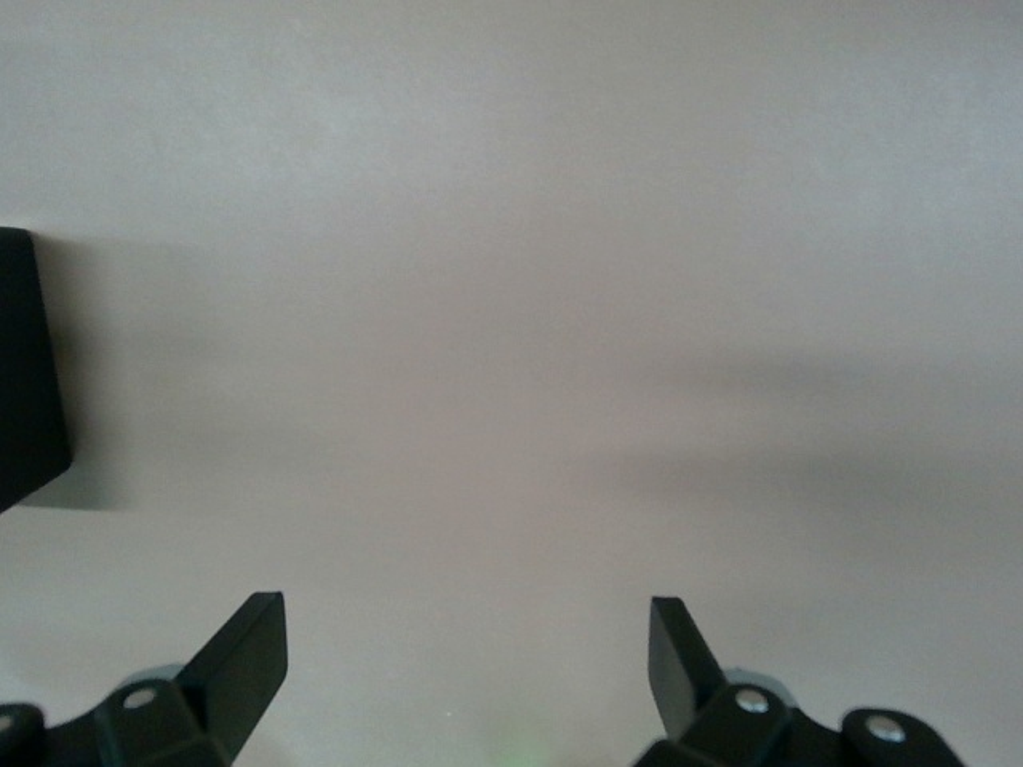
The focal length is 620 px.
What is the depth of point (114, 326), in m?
0.537
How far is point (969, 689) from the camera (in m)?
0.569
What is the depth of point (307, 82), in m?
0.475
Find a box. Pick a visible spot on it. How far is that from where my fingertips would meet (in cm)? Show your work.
Where the fingertips would meet: at (474, 611), depth ≈ 16.4 cm
Box: at (24, 368), depth ≈ 51.4 cm
Ahead = object depth - fingertip depth = 51.4 - 16.4 = 35.0 cm
Right of the fingertips ≈ -40.1 cm
Down from the fingertips ≈ -7.5 cm
Total distance = √(ahead² + right² + down²) = √(35.0² + (-40.1)² + (-7.5)²) = 53.8 cm
